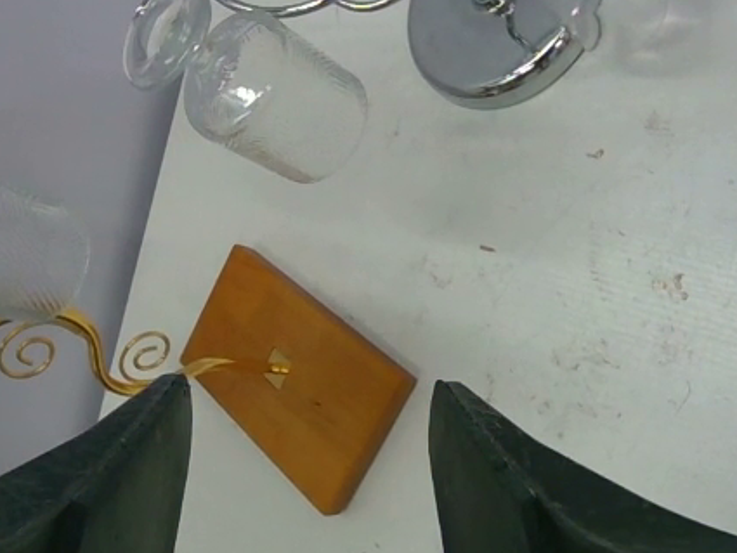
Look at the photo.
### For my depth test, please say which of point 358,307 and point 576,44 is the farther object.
Point 358,307, by depth.

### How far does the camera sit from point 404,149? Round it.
Roughly 57 cm from the viewpoint.

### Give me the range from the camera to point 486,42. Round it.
52 cm.

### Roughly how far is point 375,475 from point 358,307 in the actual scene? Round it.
Estimated: 13 cm.

